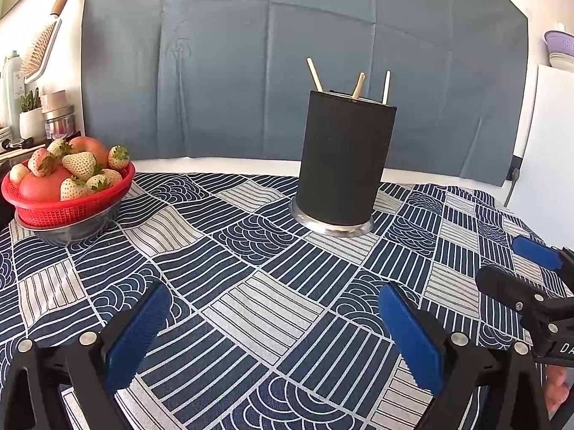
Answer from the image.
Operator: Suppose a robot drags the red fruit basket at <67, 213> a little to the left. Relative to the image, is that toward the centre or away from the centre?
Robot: Away from the centre.
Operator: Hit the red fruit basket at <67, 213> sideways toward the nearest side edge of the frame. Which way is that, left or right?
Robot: Left.
